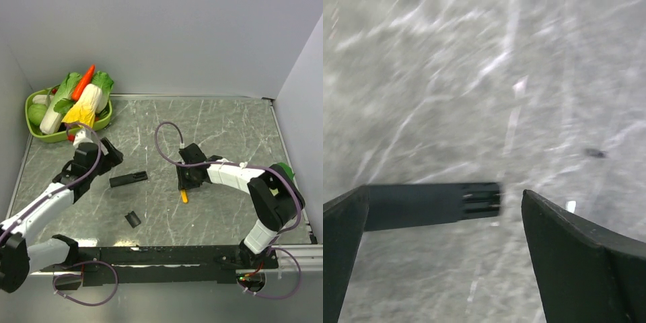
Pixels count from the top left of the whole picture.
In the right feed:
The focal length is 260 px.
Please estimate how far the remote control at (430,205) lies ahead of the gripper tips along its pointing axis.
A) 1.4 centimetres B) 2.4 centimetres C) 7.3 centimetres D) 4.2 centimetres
D
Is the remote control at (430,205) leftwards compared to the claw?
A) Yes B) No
A
